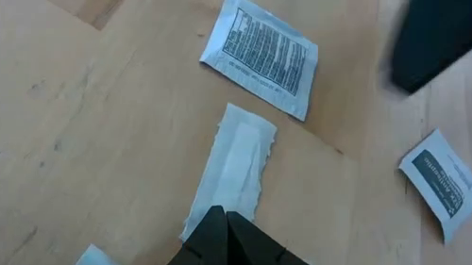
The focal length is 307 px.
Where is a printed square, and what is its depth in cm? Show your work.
Position in the image: (259, 55)
Opposite edges: (214, 25), (312, 84)
Apparent size = √((312 - 214)² + (84 - 25)²) = 114 px
Actual size ≈ 5.6 cm
Distance = focal length × actual size / apparent size = 307 × 5.6 / 114 = 15.1 cm
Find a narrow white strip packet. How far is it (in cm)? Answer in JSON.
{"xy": [232, 171], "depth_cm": 12.0}
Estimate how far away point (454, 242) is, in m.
0.16
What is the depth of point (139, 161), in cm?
10.7
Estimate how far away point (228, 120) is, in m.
0.13
